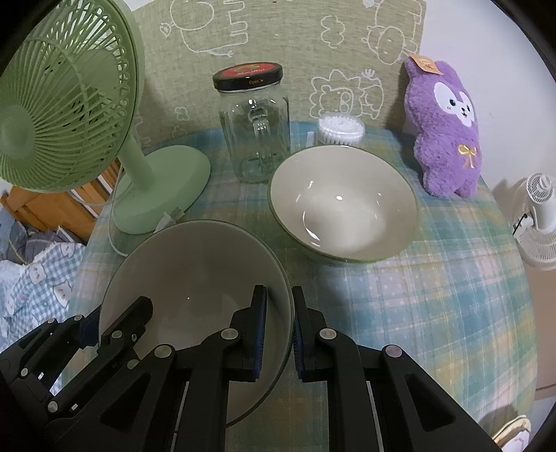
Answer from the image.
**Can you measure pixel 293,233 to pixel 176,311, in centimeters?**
I get 10.8 cm.

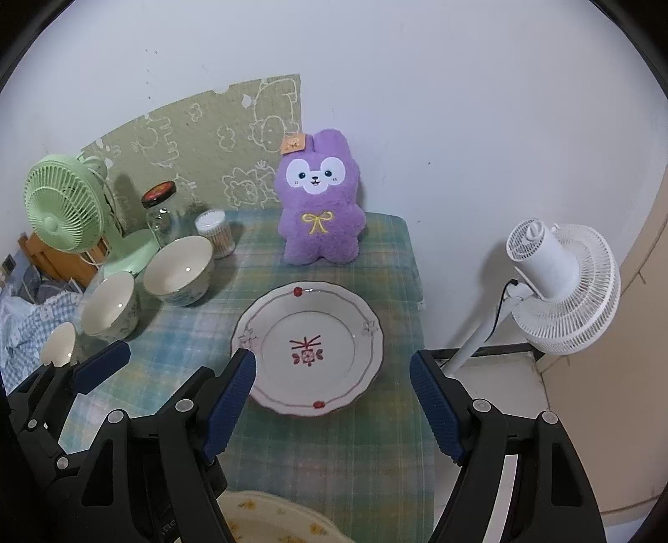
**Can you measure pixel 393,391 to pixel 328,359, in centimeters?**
I get 8.6 cm.

